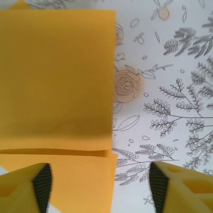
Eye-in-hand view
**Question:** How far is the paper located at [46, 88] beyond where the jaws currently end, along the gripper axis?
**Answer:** 4.6 cm

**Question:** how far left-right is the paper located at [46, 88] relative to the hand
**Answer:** 3.8 cm left

